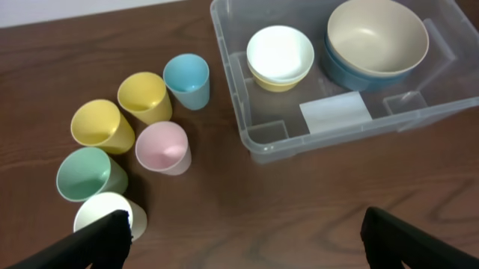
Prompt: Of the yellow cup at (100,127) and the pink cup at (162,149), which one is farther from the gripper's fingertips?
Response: The yellow cup

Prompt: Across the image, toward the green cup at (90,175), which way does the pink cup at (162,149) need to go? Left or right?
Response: Left

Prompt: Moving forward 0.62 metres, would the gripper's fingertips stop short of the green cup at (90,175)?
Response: No

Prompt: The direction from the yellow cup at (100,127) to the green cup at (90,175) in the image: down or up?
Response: Down

